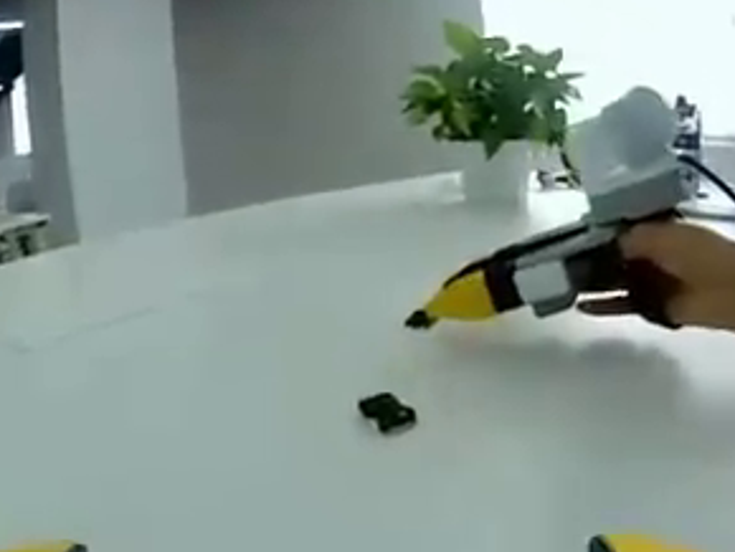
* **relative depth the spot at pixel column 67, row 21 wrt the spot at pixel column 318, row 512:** 204 cm
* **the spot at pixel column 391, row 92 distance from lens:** 273 cm
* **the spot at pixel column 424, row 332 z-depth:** 38 cm
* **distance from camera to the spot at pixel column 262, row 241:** 77 cm
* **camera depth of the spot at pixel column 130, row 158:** 262 cm
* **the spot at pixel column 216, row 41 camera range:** 347 cm
